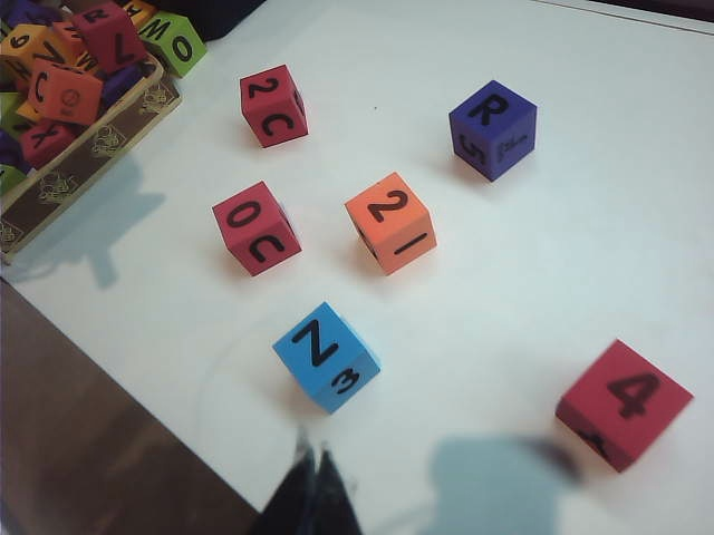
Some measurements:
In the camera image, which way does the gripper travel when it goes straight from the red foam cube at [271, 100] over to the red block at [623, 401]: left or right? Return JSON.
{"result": "right"}
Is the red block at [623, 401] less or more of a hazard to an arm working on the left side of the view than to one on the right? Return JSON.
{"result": "less"}
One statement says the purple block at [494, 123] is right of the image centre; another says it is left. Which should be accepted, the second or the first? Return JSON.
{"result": "the first"}
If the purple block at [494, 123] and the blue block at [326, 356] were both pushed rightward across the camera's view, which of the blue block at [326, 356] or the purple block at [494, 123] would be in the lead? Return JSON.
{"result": "the purple block"}
